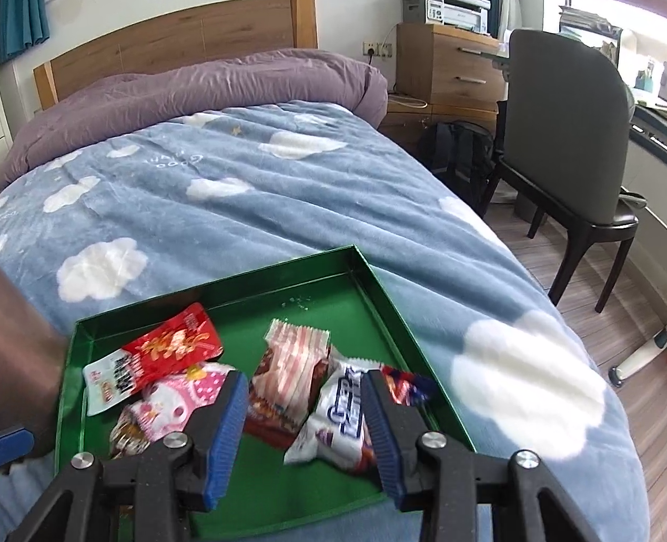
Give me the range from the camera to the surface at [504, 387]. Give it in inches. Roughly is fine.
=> ~9 in
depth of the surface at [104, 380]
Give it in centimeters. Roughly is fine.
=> ~23 cm
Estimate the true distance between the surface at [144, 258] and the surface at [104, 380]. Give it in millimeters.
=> ~171 mm
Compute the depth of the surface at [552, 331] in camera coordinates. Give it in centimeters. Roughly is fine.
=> ~27 cm
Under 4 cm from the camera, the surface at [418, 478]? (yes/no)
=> no
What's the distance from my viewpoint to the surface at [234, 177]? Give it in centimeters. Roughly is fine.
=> ~52 cm
